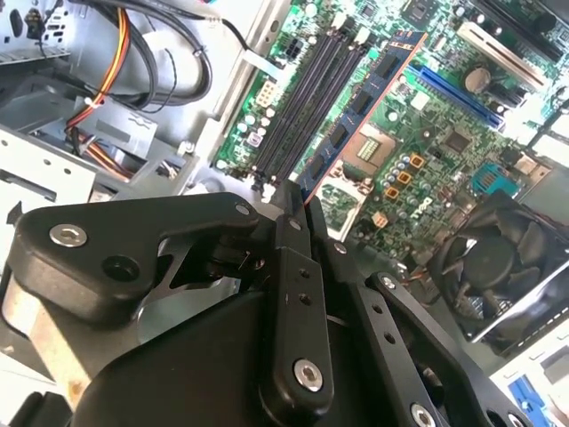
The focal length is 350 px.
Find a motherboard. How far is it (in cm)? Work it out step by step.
Position in the image: (441, 144)
Edges: (277, 37), (537, 168)
Span in the image = √((537 - 277)² + (168 - 37)²) = 291 px
True span ≈ 24.9 cm
Distance from the camera = focal length · true span / span in the image = 350 · 24.9 / 291 = 29.9 cm
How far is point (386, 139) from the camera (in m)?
0.317
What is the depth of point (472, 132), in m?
0.314
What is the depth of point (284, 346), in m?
0.065
